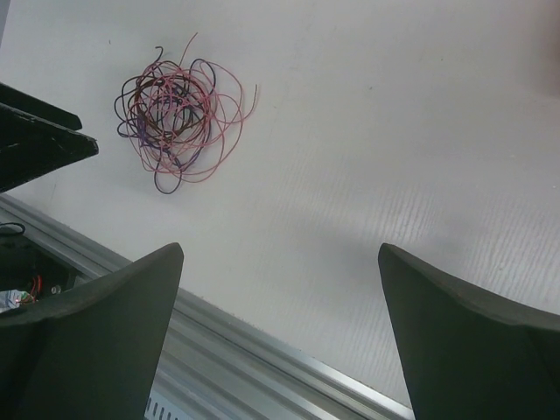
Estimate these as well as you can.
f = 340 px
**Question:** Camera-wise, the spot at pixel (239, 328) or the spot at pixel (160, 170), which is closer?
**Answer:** The spot at pixel (239, 328).

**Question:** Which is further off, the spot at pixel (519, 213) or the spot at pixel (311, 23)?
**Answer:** The spot at pixel (311, 23).

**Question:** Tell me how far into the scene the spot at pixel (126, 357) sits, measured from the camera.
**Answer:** 0.098 meters.

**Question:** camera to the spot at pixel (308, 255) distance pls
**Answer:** 0.333 meters.

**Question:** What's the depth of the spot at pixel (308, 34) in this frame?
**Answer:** 0.346 meters.

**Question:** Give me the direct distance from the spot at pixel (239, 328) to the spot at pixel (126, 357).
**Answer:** 0.279 meters.

